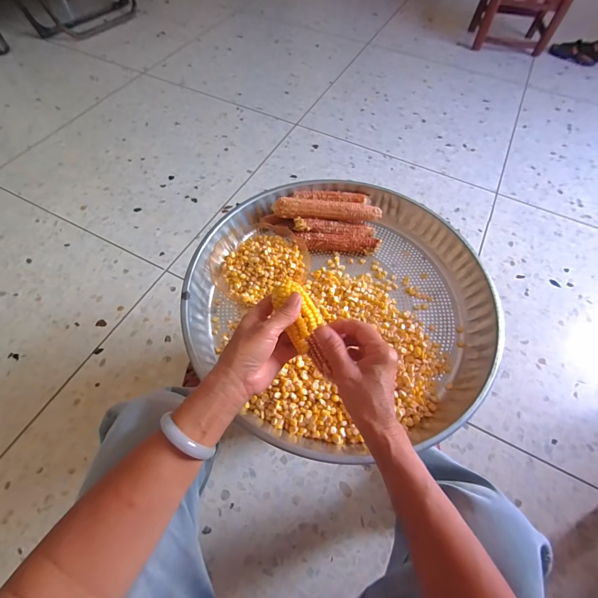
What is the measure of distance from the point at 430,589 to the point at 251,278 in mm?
444

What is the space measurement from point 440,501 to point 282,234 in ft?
1.543

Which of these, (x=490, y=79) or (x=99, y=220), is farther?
(x=490, y=79)

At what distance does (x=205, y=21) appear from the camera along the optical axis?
1.874m

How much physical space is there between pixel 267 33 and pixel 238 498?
7.452ft

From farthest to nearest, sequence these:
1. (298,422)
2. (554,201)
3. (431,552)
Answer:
1. (554,201)
2. (298,422)
3. (431,552)

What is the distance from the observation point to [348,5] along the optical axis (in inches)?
81.76

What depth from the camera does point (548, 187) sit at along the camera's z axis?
4.131ft

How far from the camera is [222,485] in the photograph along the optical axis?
2.343 ft

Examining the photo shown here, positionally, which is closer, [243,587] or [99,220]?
[243,587]

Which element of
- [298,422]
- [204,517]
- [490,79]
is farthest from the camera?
[490,79]

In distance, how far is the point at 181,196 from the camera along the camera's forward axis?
3.807 feet

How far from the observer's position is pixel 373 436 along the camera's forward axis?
11.63 inches

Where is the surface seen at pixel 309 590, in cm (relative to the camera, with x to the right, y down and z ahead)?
(2.0, 59.6, 63.2)

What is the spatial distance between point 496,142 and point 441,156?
314 mm

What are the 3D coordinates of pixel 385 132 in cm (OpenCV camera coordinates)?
(39.1, -75.0, 139.4)

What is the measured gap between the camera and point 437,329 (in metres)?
0.536

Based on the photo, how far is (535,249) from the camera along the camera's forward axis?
1099 millimetres

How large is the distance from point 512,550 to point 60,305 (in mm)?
1146

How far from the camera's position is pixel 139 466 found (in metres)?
0.275

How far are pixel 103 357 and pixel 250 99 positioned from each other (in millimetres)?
1312

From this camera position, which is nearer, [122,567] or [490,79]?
[122,567]

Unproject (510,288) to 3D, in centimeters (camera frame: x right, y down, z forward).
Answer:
(69.0, -3.4, 100.7)
